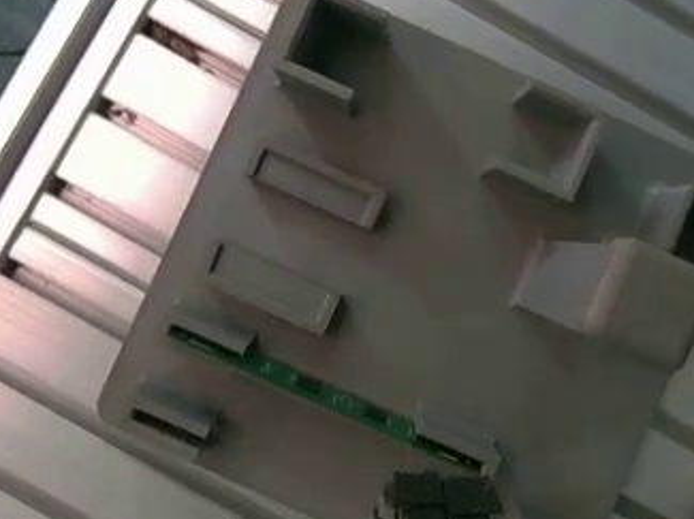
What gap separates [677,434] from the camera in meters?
0.37

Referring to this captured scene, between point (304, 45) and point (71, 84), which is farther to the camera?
point (71, 84)

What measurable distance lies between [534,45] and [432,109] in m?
0.06

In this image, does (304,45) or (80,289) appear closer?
(304,45)

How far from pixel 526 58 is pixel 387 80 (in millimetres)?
62

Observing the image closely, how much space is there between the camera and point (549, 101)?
1.065 feet

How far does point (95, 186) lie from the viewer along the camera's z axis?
36.9 cm

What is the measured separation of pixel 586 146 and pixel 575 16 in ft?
0.25

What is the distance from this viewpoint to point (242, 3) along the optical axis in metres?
0.36

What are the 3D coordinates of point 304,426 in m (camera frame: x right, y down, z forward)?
(-0.017, 0.069, 0.363)

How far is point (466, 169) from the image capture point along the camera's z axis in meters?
0.36

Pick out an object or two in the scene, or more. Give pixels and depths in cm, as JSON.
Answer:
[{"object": "grey holder tray", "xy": [436, 208], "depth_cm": 35.8}]

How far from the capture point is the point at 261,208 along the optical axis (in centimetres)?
35.8

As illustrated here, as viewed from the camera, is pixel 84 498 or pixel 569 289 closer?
pixel 569 289

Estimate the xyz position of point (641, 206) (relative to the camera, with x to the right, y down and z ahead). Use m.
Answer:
(0.126, -0.023, 0.356)

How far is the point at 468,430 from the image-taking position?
1.183 feet

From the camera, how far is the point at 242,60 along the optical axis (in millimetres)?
365

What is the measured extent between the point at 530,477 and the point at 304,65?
197 mm
